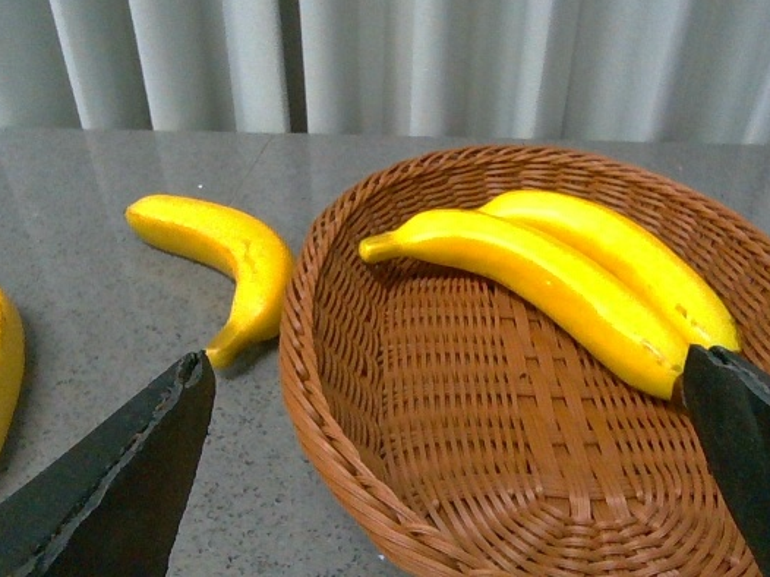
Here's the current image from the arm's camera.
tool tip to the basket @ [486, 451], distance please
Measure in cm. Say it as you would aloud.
Nineteen centimetres
